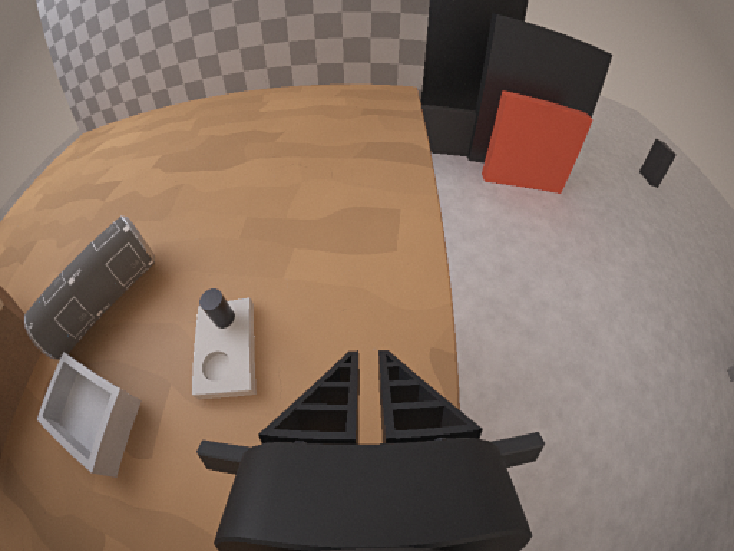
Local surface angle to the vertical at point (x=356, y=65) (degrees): 0
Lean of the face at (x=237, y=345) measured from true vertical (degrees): 90
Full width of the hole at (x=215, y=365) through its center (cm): 2.0
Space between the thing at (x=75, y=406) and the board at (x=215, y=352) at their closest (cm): 4.8
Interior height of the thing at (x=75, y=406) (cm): 1.8
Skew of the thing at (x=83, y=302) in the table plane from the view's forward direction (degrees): 35
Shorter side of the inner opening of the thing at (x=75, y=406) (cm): 4.9
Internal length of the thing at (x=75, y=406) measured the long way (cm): 6.9
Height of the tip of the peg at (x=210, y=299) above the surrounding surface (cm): 2.3
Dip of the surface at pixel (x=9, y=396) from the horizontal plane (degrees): 90
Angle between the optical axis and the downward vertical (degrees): 37
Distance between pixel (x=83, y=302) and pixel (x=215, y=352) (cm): 12.5
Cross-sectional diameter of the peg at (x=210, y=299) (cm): 1.6
